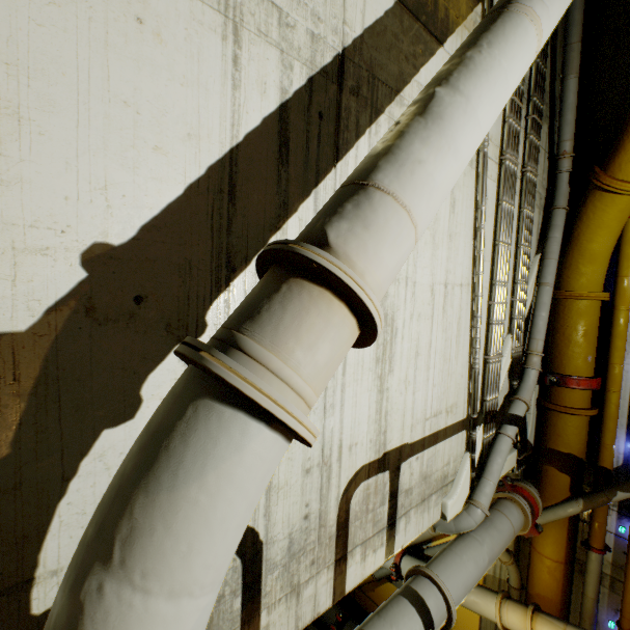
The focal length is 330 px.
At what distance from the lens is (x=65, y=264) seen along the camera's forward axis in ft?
5.63

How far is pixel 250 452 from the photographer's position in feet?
3.52

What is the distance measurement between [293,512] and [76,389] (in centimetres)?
205

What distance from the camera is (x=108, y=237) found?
1830 millimetres

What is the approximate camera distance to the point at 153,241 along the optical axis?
198 centimetres

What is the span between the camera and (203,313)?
87.6 inches

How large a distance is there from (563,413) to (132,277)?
7669mm

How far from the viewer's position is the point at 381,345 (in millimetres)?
3526

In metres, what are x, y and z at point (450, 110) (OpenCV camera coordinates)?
(0.72, -1.08, 1.76)

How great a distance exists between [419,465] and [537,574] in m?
5.28

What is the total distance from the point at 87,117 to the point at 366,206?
1.55 m

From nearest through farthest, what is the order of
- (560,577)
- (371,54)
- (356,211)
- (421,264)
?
(356,211), (371,54), (421,264), (560,577)

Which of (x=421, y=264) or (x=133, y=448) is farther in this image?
(x=421, y=264)

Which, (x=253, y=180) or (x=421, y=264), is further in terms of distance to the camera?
(x=421, y=264)

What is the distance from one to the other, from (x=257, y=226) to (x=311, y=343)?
1.50 m

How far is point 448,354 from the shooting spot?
4513 millimetres

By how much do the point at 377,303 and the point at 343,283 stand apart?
18 cm

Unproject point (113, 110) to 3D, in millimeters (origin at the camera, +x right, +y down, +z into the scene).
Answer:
(-1101, -1117, 1795)

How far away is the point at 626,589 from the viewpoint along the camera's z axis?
6050mm

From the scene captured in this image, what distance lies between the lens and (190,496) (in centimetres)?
99

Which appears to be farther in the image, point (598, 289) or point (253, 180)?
point (598, 289)

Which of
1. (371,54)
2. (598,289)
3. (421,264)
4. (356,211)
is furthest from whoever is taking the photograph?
(598,289)

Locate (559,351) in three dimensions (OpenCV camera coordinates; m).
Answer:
(4.72, 0.70, 6.47)
